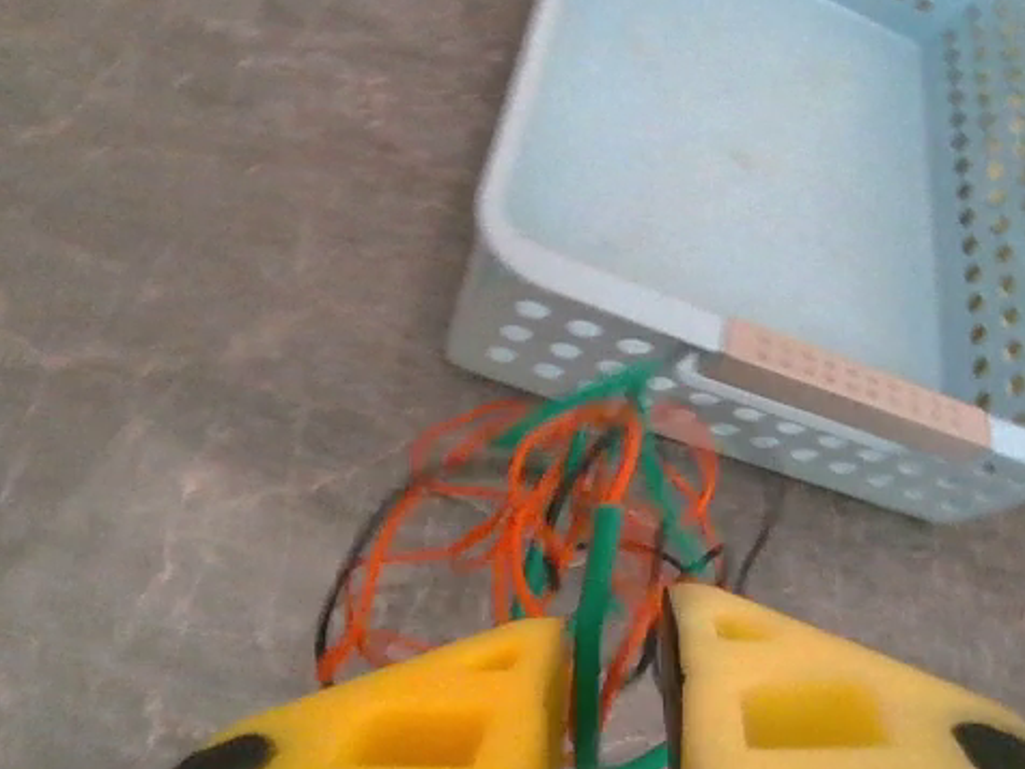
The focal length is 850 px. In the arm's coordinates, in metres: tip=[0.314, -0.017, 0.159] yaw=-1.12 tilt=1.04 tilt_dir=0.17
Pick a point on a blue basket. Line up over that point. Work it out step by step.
Blue basket: pixel (795, 169)
Spot straight below the gripper: (370, 734)
Error right in the picture ≈ 0.148 m
Error up in the picture ≈ 0.223 m
Picture right, in the arm's axes = (cos(yaw), sin(yaw)) = (cos(-1.12), sin(-1.12)) = (0.436, -0.900)
Picture up, in the arm's axes = (-sin(yaw), cos(yaw)) = (0.900, 0.436)
Move = error right × picture right + error up × picture up = 0.148 × (0.436, -0.900) + 0.223 × (0.900, 0.436) = (0.265, -0.036) m
New position = tip + move = (0.314, -0.017) + (0.265, -0.036) = (0.579, -0.053) m
Distance to move = √(0.265² + (-0.036)²) = 0.267 m
Lined up before moving (within 0.02 m)? 0.267 ≥ 0.02, so no
